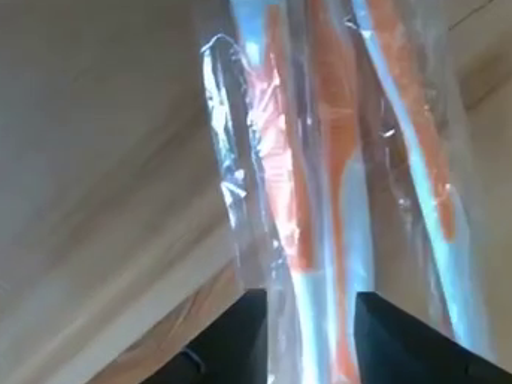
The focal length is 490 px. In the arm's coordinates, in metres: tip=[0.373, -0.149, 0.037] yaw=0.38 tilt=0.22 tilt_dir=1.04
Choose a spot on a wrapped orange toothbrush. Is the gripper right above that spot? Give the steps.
Wrapped orange toothbrush: at (297, 212)
Going straight down, the gripper lands at: (295, 294)
Gap right in the image ~ 0.000 m
Gap up in the image ~ 0.021 m
Image right, in the arm's axes = (cos(yaw), sin(yaw)) = (cos(0.38), sin(0.38)) = (0.929, 0.371)
Image up, in the arm's axes = (-sin(yaw), cos(yaw)) = (-0.371, 0.929)
Move = gap right * image right + gap up * image up = 0.000 * (0.929, 0.371) + 0.021 * (-0.371, 0.929) = (-0.008, 0.020) m
New position = tip + move = (0.373, -0.149) + (-0.008, 0.020) = (0.365, -0.129) m
Length of the move = sqrt((-0.008)**2 + 0.020**2) = 0.022 m
Lined up (within 0.02 m)? 0.022 >= 0.02, so no
